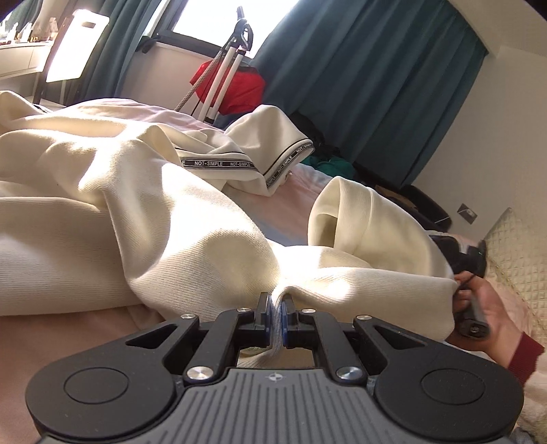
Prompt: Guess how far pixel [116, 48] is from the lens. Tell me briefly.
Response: The camera is separated from pixel [116, 48] by 3 ft.

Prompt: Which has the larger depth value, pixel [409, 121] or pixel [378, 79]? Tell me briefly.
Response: Of pixel [409, 121] and pixel [378, 79], the one sitting further away is pixel [409, 121].

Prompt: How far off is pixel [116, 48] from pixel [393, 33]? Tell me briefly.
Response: Between pixel [393, 33] and pixel [116, 48], the distance is 6 ft.

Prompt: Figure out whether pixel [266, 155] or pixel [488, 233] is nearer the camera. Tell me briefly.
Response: Between pixel [488, 233] and pixel [266, 155], the one closer to the camera is pixel [266, 155].

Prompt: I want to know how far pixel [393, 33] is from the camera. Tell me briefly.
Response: Pixel [393, 33] appears at a camera distance of 4 ft.

